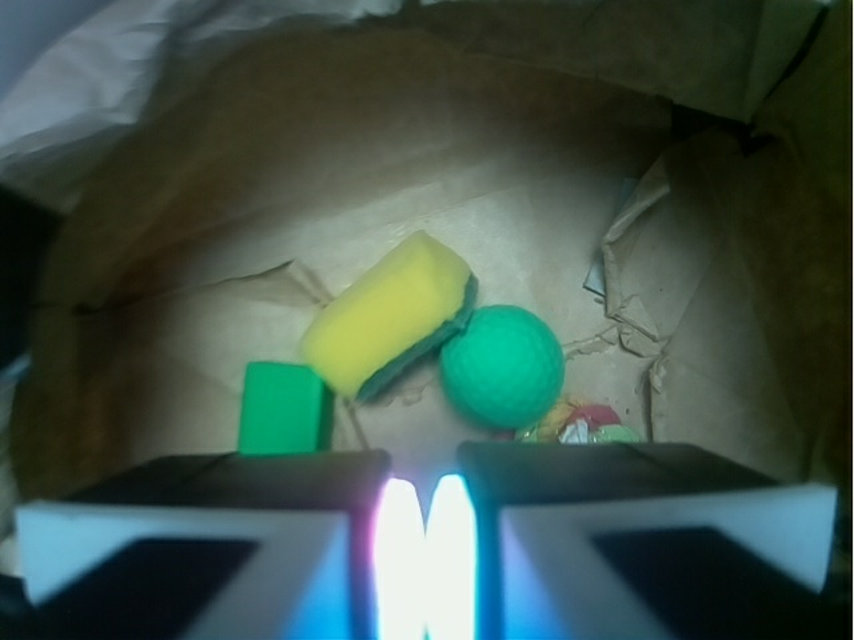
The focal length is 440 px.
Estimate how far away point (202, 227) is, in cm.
15.3
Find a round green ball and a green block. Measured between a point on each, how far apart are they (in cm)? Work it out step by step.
Round green ball: pixel (502, 366), depth ~ 13.6 cm
Green block: pixel (286, 414), depth ~ 14.0 cm
Gap across the image ~ 7.0 cm
Depth gap = 14.0 - 13.6 = 0.4 cm
Straight-line distance = sqrt(gap across the image**2 + depth gap**2) = sqrt(7.0**2 + 0.4**2) = 7.0 cm
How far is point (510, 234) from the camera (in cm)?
16.8
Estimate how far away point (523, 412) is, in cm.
13.9
